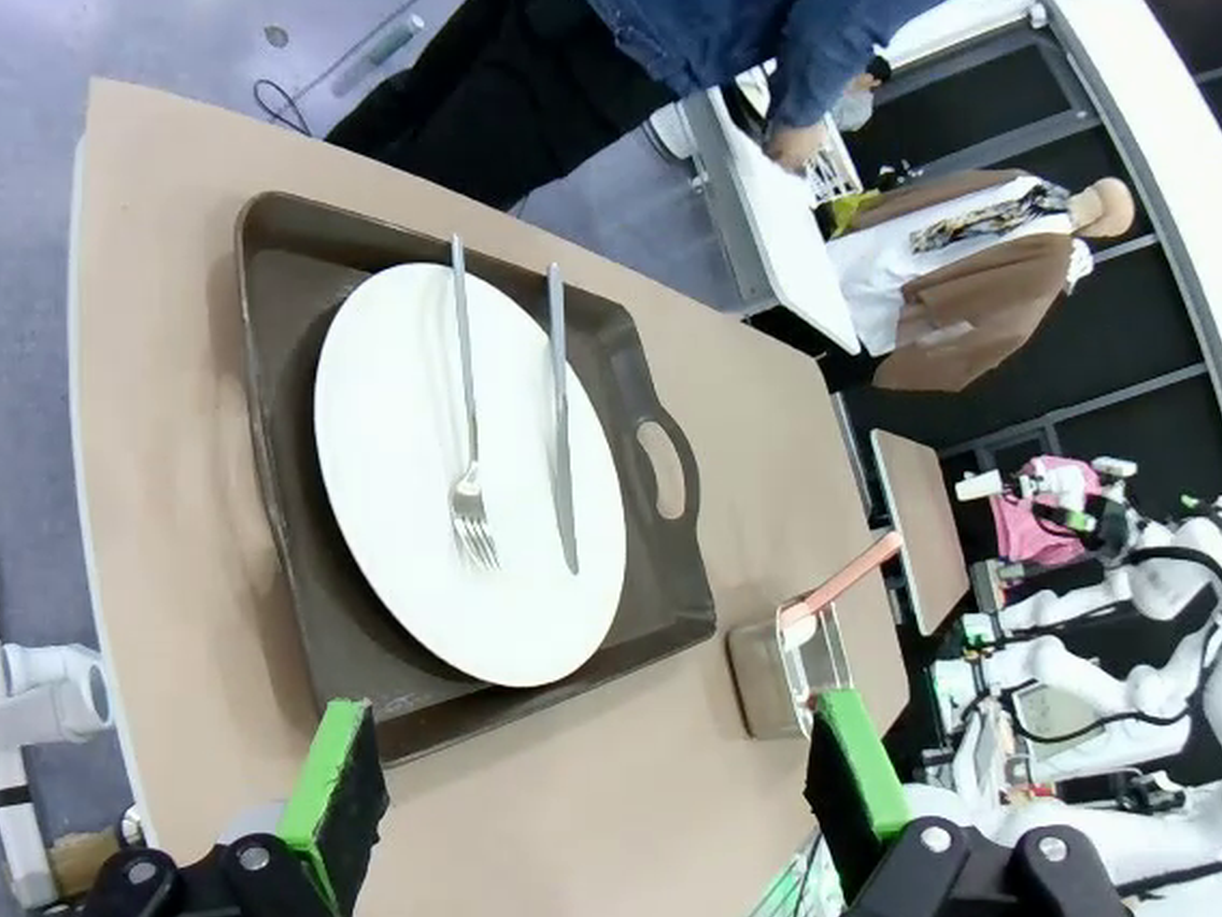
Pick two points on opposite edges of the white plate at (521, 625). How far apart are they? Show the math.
Physical span ~ 25.0 cm
Opposite edges: (371, 278), (568, 673)
Span in the image = sqrt((568 - 371)**2 + (673 - 278)**2) = 441 px
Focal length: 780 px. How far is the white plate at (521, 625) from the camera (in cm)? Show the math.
Depth = focal length * physical span / span in the image = 780 * 25.0 / 441 = 44.2 cm
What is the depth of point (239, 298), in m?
0.338
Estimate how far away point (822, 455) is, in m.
1.120
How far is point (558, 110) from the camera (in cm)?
92.8
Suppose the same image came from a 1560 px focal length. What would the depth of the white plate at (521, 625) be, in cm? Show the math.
Depth = focal length * physical span / span in the image = 1560 * 25.0 / 441 = 88.4 cm
